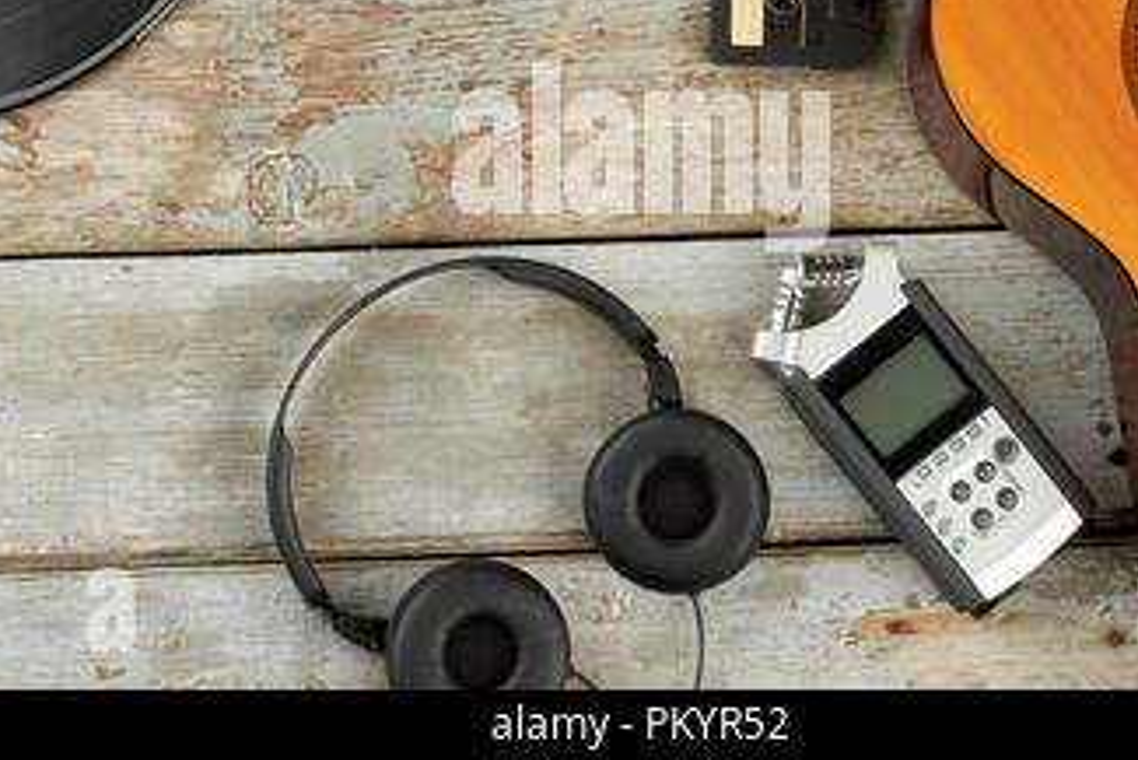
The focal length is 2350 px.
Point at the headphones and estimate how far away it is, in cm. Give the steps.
Location: (632, 516)
Edges: (327, 614), (744, 439)
Apparent size = sqrt((744 - 327)^2 + (614 - 439)^2) = 452 px
Physical size: about 17.3 cm
Distance = focal length * physical size / apparent size = 2350 * 17.3 / 452 = 89.9 cm
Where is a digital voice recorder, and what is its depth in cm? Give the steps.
Location: (922, 425)
Edges: (796, 267), (1034, 569)
Apparent size = sqrt((1034 - 796)^2 + (569 - 267)^2) = 385 px
Physical size: about 15.3 cm
Distance = focal length * physical size / apparent size = 2350 * 15.3 / 385 = 93.4 cm
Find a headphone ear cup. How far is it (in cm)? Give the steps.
Location: (677, 502)
Edges: (593, 460), (761, 541)
Apparent size = sqrt((761 - 593)^2 + (541 - 460)^2) = 187 px
Physical size: about 7.2 cm
Distance = focal length * physical size / apparent size = 2350 * 7.2 / 187 = 90.5 cm
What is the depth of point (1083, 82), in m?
0.897
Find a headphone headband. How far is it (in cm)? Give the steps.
Location: (509, 271)
Edges: (274, 534), (597, 285)
Apparent size = sqrt((597 - 274)^2 + (534 - 285)^2) = 408 px
Physical size: about 16.3 cm
Distance = focal length * physical size / apparent size = 2350 * 16.3 / 408 = 93.9 cm
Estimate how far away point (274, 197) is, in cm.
97.9
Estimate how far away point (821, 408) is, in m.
0.942
